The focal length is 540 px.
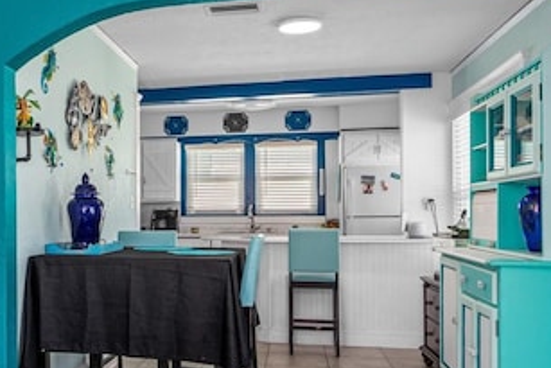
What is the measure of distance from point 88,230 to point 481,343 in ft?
7.57

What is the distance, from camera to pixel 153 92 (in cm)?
613

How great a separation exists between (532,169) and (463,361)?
118 centimetres

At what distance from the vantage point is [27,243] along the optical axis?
9.62ft

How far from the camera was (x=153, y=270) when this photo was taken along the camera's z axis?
2734 mm

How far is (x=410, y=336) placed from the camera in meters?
4.86

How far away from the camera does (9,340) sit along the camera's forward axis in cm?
247

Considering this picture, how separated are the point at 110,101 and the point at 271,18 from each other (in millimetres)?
1468

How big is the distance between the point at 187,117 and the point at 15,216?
4696 mm

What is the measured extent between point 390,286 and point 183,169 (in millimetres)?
3441

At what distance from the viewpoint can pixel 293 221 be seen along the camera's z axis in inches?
278

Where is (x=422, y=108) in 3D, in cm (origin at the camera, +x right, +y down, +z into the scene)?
(149, -77, 571)

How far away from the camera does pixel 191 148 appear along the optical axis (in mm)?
7209

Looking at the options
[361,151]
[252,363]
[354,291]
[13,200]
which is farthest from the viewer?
[361,151]

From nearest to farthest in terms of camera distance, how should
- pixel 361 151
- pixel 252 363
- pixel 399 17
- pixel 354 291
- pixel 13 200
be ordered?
1. pixel 13 200
2. pixel 252 363
3. pixel 399 17
4. pixel 354 291
5. pixel 361 151

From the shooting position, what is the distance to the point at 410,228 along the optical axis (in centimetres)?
513

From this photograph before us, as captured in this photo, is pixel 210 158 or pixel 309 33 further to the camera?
pixel 210 158

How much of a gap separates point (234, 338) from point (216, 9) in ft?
7.26

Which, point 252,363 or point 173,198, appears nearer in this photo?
point 252,363

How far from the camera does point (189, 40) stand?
14.3 ft

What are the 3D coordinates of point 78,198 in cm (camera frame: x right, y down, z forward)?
(-121, 9, 320)

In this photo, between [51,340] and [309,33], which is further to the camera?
[309,33]

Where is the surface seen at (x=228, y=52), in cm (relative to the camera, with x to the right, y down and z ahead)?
(-43, -116, 479)
